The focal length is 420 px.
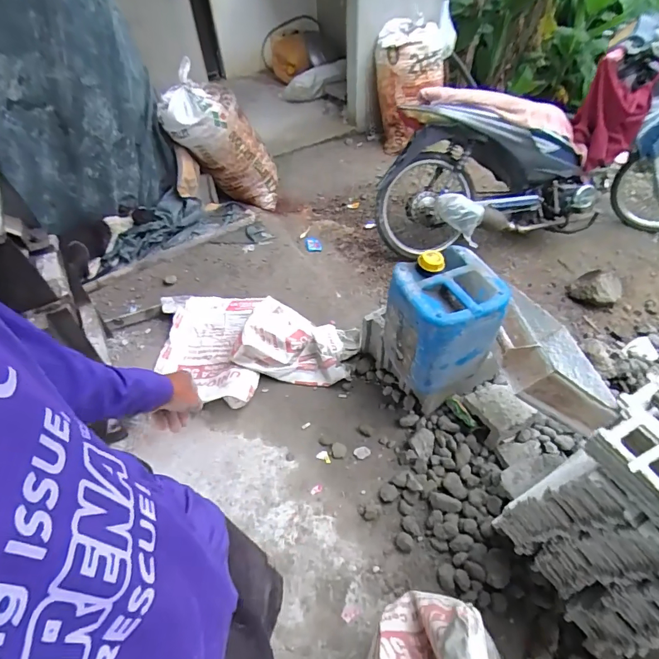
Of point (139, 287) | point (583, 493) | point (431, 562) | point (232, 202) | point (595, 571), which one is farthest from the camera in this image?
point (232, 202)

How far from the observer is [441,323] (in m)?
1.100

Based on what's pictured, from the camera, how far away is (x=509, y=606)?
113.3cm

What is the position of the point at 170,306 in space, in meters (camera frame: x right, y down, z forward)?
(-0.754, -0.107, 1.992)

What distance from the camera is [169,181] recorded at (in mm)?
2421

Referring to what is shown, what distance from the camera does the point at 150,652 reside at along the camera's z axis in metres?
0.269

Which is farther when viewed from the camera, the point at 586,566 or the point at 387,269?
the point at 387,269

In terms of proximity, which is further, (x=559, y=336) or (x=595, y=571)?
(x=559, y=336)

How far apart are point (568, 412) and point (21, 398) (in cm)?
141.6

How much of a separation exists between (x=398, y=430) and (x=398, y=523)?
31.7 centimetres

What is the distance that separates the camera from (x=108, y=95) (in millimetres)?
2056

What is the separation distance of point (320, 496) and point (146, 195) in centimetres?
199.5

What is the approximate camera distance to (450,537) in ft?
4.109

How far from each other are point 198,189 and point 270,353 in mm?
1297

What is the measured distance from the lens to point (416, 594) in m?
1.042

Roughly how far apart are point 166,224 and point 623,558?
7.958 ft

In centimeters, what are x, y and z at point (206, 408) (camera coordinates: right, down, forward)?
(-47.2, 30.5, 161.3)

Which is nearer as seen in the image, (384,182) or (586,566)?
(586,566)

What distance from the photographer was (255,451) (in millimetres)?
1505

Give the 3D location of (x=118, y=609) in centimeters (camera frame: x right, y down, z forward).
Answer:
(-12.1, 16.1, 24.1)

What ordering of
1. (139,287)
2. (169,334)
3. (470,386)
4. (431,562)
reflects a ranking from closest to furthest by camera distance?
(431,562), (470,386), (169,334), (139,287)

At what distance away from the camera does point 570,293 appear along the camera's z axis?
2.168m

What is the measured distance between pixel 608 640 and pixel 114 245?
8.324 ft
